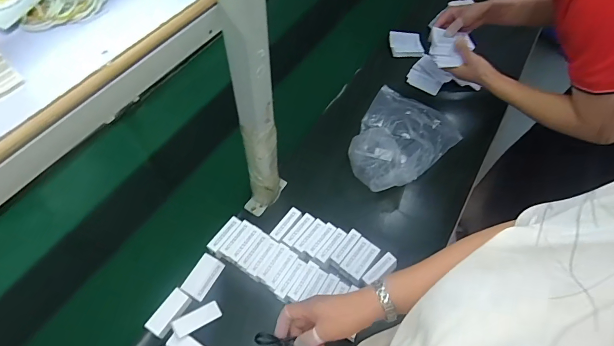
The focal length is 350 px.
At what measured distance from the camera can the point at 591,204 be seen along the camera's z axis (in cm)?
27.3

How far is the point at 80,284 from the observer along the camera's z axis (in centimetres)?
80.6

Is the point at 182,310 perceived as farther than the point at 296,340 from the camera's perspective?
Yes

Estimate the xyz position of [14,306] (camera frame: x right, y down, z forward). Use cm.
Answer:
(-60.8, 27.6, 73.2)

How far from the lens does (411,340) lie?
35.9 centimetres

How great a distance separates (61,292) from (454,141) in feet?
3.156

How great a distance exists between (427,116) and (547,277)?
629 millimetres

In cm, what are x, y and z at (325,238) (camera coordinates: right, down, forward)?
(3.6, 12.5, 67.6)

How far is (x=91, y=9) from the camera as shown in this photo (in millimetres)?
348

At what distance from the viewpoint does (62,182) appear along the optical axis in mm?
908

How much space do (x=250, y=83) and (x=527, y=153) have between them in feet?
3.298

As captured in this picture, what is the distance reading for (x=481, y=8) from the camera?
82.4 centimetres

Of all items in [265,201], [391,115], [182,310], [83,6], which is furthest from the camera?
[391,115]

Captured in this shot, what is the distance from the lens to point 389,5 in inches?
54.35

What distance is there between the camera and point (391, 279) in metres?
0.452

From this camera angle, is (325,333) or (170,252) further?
(170,252)

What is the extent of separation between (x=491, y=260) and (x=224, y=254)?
47.5cm

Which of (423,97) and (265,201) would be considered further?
(423,97)

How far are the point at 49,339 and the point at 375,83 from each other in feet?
3.440

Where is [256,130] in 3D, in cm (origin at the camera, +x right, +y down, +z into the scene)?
(-7.8, -6.5, 54.4)

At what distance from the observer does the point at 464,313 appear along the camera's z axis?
0.937ft

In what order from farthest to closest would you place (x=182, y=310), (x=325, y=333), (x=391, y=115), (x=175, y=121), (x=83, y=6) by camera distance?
(x=175, y=121)
(x=391, y=115)
(x=182, y=310)
(x=325, y=333)
(x=83, y=6)

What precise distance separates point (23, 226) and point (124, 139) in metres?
0.316
